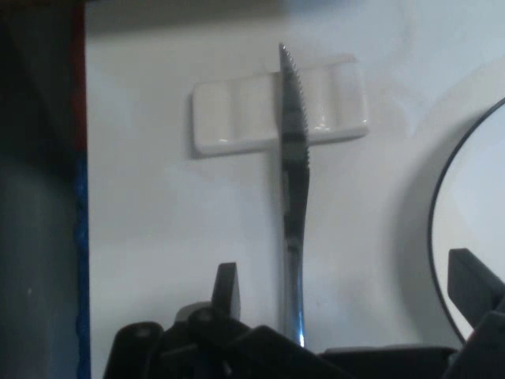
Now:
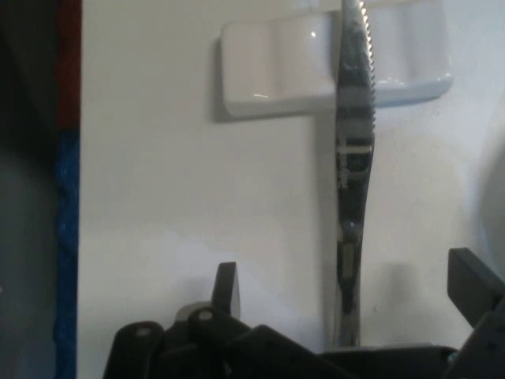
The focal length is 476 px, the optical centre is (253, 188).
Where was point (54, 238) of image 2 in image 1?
[74, 245]
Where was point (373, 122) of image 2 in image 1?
[308, 159]
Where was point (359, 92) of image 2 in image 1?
[297, 136]
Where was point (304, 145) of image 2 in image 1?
[260, 176]
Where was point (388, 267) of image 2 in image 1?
[325, 271]
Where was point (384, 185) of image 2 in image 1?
[322, 206]
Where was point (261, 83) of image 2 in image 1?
[222, 129]
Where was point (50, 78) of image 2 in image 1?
[68, 105]
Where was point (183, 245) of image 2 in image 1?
[166, 256]
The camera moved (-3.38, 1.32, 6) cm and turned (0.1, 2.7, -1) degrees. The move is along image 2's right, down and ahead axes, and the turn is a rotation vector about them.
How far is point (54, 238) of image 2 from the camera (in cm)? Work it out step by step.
Same point in image 1: (74, 245)
Lens distortion: small
Without the rotation = (74, 245) rotated by (-0.1, -2.7, 1) degrees = (47, 244)
Shift in x = 47 - 54 = -7 px, too small to triangulate
Estimated depth ~ 52.1 cm
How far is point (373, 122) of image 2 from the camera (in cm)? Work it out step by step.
Same point in image 1: (308, 159)
Lens distortion: small
Without the rotation = (308, 159) rotated by (-0.1, -2.7, 1) degrees = (286, 161)
Shift in x = 286 - 373 = -87 px
Pixels from centre = 286 - 253 = 33 px
Depth = (focal length * move right - pixels from centre * move ahead) / shift = (476 * (-3.38) - 33 * 6) / (-87) = (-1608.88 - 198) / (-87) = -1806.88 / (-87) = 20.8 cm
